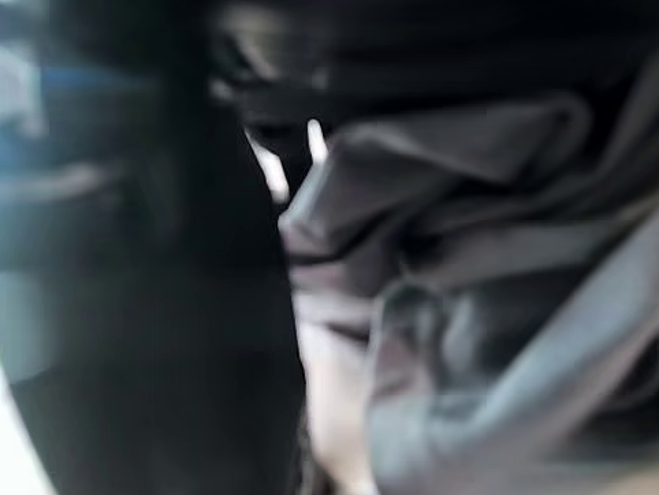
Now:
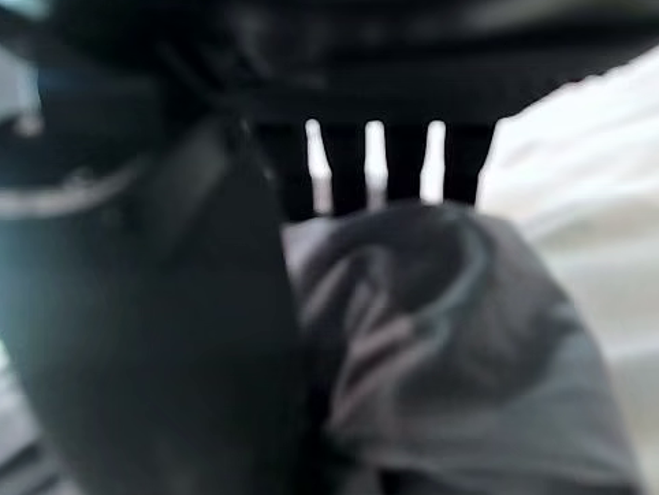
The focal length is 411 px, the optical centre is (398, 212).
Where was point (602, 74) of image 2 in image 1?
moved
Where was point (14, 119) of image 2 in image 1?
on the gripper
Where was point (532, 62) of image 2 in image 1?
on the gripper
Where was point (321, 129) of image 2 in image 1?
on the gripper
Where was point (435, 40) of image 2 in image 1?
on the gripper
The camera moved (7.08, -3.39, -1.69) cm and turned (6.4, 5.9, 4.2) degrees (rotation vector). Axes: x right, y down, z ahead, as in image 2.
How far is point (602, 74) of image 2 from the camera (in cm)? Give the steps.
In image 1: it moved, so can't triangulate
Estimated depth: about 7.4 cm
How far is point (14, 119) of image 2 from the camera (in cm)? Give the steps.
In image 1: it moves with the camera, so can't triangulate
Estimated depth: about 5.1 cm
